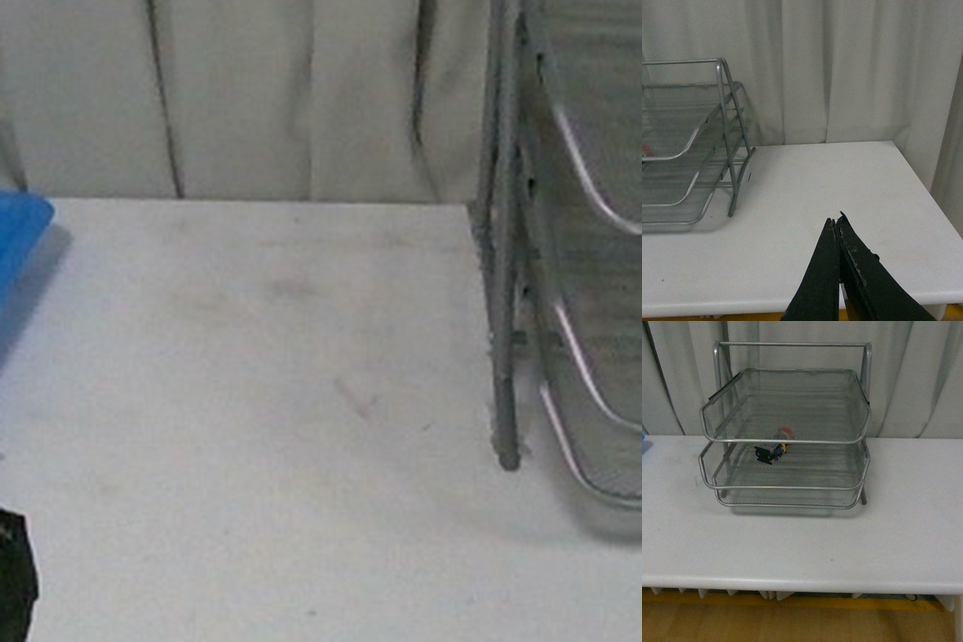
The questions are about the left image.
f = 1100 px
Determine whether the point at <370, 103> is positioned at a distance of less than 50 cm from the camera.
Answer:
No
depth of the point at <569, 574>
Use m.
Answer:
0.45 m
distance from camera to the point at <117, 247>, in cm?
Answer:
70 cm
